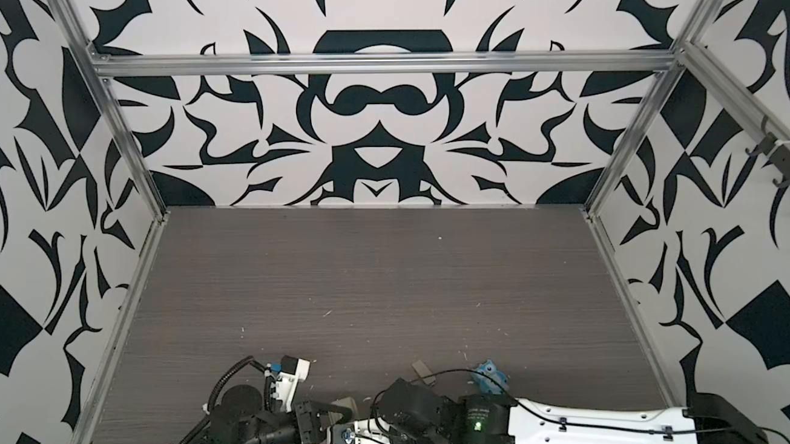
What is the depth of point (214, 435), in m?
0.640
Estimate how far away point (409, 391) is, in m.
0.563
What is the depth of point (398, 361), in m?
0.957
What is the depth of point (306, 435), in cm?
68.3
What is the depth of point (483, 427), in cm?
54.5
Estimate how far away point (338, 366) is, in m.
0.949
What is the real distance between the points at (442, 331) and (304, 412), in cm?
41.1
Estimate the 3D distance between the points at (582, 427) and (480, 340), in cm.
49.6
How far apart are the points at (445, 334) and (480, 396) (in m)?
0.422
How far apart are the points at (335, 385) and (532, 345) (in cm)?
42.6
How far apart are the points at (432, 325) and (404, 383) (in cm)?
45.2
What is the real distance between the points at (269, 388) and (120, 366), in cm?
41.9
